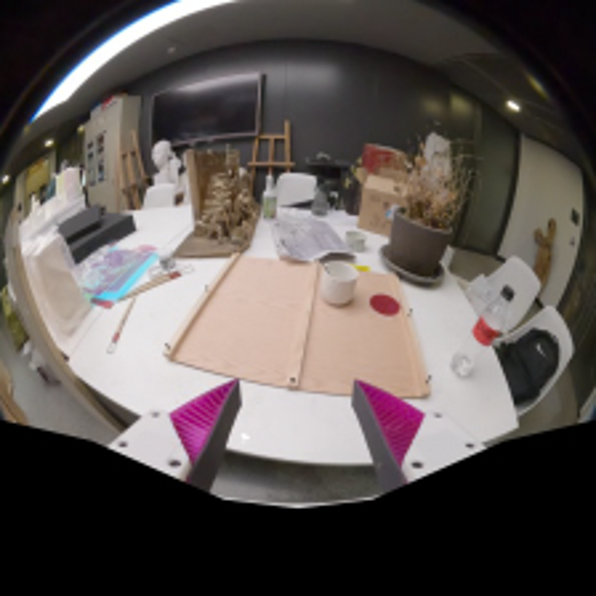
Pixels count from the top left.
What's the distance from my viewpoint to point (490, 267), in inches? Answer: About 108 inches from the camera.
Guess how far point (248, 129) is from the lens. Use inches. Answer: 80 inches.
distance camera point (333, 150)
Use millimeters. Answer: Maybe 2211 millimeters.
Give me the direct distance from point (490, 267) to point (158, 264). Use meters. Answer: Roughly 4.14 meters in a straight line.
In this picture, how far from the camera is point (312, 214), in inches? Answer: 46 inches or so.
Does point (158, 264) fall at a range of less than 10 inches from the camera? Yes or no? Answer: no
